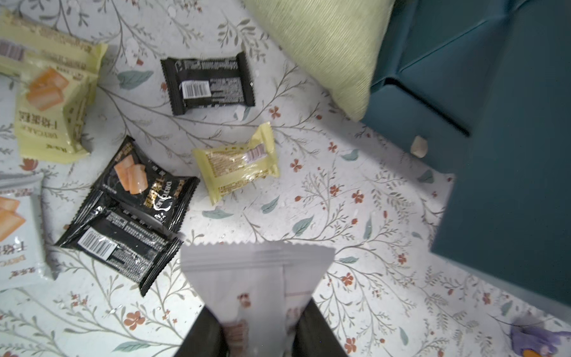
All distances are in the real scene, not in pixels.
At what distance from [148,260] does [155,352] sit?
0.275ft

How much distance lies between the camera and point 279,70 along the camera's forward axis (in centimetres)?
25.1

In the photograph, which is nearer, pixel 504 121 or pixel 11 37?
pixel 504 121

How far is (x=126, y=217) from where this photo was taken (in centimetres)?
17.2

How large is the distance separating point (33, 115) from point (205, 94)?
0.13 m

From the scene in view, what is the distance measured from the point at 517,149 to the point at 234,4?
0.27 meters

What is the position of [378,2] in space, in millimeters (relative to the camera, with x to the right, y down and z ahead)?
(78, -139, 186)

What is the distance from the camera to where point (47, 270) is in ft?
0.51

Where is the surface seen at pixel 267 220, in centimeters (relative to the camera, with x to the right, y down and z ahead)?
(-2.2, 4.4, 23.9)

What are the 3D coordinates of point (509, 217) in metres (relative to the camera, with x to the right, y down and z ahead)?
(0.094, 0.015, 0.101)

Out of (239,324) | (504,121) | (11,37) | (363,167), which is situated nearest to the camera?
(239,324)

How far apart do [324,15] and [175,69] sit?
139mm

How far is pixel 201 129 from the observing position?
0.703 ft

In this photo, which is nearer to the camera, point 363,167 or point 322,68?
point 322,68

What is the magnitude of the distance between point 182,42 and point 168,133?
3.59 inches

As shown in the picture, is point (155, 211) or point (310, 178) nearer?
point (155, 211)

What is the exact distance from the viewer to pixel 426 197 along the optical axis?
337 mm

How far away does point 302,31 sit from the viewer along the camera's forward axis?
17.9cm

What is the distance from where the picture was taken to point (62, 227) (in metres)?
0.17

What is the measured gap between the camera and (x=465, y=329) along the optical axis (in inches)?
14.08

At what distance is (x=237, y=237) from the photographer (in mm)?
226

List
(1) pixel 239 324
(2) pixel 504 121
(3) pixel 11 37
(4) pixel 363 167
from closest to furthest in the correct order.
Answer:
(1) pixel 239 324
(2) pixel 504 121
(3) pixel 11 37
(4) pixel 363 167

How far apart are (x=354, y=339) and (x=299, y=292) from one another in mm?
266
